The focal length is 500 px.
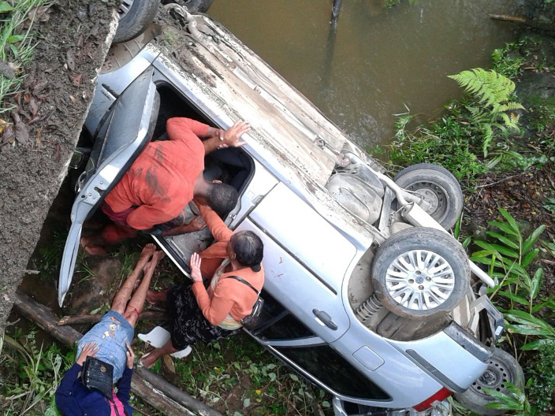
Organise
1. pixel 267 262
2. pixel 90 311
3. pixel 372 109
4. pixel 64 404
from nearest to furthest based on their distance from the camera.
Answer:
pixel 64 404
pixel 267 262
pixel 90 311
pixel 372 109

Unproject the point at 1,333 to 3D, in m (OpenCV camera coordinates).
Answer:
(-1.82, 0.83, 3.29)

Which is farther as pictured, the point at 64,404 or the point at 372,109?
the point at 372,109

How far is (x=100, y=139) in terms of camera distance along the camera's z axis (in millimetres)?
3835

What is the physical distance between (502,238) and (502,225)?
14 centimetres

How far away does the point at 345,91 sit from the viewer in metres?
6.09

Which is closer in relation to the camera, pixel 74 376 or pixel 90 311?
pixel 74 376

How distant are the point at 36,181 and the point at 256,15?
3.64 m

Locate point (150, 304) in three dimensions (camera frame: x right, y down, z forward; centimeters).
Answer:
(-121, 93, 480)

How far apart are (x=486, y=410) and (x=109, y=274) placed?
3.86 m

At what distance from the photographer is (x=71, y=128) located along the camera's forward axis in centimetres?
335

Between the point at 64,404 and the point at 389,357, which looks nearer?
the point at 64,404

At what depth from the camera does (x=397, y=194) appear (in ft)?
15.2

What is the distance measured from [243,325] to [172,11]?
2853 mm

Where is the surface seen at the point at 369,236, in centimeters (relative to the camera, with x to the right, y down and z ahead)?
(70, 22, 385)

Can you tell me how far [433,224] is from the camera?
4592mm

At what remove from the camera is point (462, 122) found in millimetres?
6213

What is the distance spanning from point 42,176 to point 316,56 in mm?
3787

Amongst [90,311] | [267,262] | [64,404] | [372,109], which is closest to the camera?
[64,404]

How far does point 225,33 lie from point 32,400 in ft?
12.2

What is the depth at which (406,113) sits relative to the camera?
6.23 meters

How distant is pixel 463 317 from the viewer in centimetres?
447

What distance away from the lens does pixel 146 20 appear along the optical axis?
382cm
